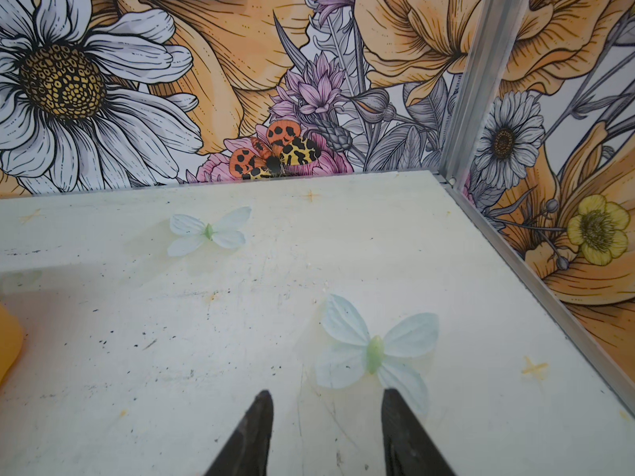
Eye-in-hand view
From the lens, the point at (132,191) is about 40.6 cm away.
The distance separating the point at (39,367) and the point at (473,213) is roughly 46.1 cm.
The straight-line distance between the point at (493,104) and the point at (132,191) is 54.3 cm.
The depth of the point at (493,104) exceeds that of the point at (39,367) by 16.9 cm.
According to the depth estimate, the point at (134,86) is 38.0 cm from the camera.
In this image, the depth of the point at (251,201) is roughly 37.7 cm.
